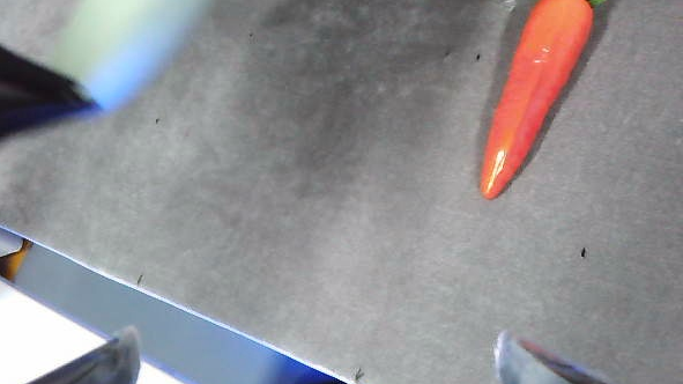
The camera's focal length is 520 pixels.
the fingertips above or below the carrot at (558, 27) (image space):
below
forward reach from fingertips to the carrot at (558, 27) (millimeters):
240
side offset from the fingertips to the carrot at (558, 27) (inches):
5.9 right
